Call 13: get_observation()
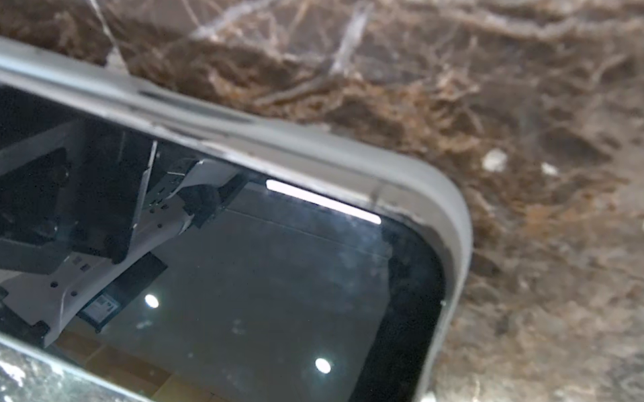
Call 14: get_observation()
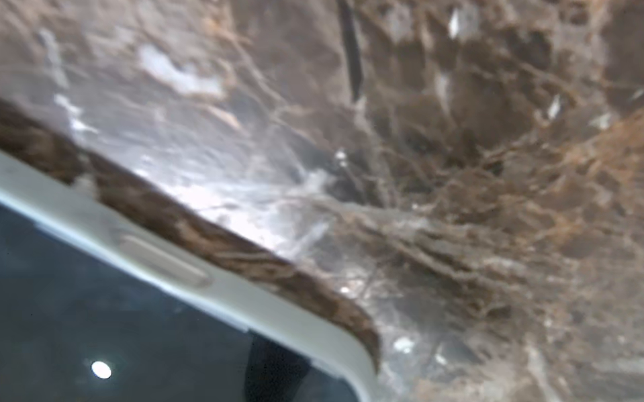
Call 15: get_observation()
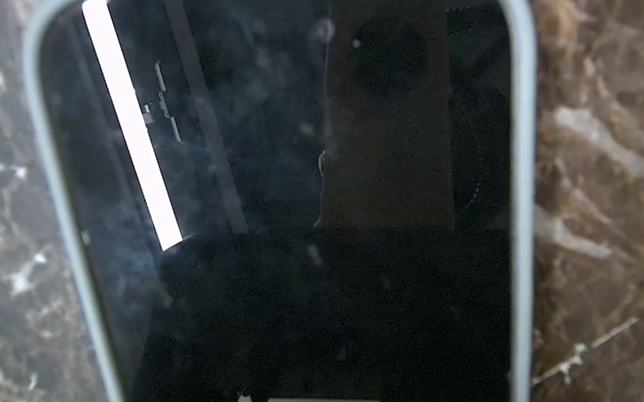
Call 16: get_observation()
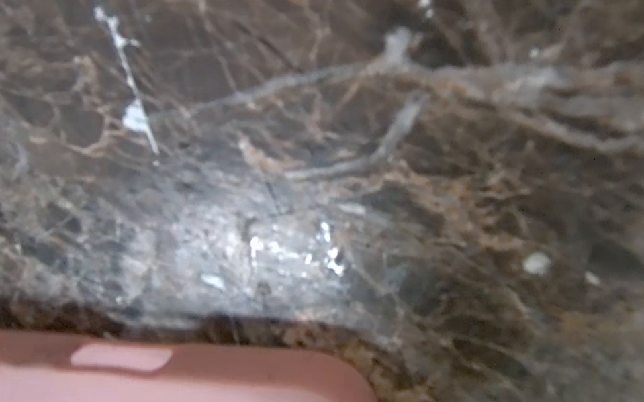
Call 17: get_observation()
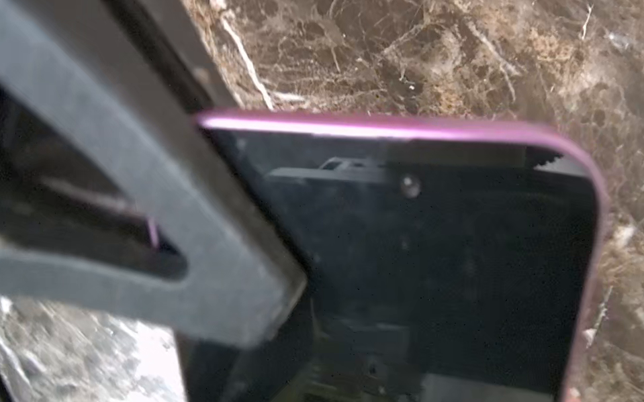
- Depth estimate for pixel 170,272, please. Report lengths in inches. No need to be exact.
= 3
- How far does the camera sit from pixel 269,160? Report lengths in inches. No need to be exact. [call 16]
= 3
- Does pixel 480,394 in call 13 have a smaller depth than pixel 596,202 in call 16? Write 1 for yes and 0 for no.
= 0
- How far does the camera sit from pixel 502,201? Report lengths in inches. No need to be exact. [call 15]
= 3
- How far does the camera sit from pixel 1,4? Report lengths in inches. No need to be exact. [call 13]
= 4
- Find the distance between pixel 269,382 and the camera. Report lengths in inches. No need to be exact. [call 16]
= 3
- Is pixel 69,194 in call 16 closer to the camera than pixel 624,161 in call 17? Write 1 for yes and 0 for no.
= 1
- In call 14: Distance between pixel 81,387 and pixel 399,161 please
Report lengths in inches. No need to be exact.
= 3
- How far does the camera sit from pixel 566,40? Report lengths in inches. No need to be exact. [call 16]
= 2
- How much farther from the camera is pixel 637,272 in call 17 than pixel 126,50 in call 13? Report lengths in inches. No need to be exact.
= 6
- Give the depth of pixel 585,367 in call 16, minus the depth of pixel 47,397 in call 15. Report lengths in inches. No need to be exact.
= -1
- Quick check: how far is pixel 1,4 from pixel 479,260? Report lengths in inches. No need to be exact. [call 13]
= 4
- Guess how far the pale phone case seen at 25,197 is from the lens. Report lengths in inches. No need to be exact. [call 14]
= 4
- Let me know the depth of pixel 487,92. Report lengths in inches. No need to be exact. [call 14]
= 3
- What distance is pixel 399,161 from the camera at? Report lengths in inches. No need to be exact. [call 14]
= 3
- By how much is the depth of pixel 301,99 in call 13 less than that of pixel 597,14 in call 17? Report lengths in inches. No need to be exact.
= 8
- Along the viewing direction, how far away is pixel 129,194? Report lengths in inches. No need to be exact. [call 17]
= 3
